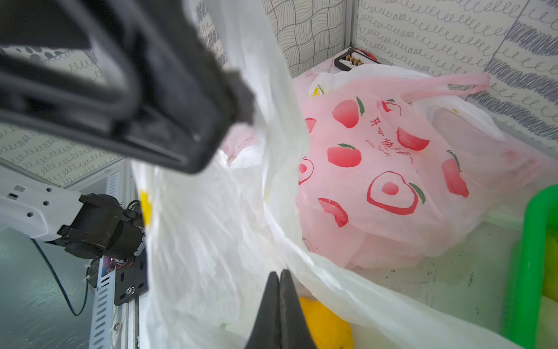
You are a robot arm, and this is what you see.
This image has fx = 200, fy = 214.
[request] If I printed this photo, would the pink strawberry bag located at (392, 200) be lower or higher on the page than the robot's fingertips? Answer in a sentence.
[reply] The pink strawberry bag located at (392, 200) is higher in the photo.
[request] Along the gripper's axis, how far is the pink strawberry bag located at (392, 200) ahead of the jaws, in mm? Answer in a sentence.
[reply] Ignoring sideways offset, the pink strawberry bag located at (392, 200) is ahead of the fingertips along the tool axis by 161 millimetres.
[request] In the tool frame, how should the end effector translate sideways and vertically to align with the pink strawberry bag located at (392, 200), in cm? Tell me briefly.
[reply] Move the gripper 15.8 centimetres right and 6.6 centimetres down.
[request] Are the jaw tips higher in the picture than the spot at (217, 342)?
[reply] Yes.
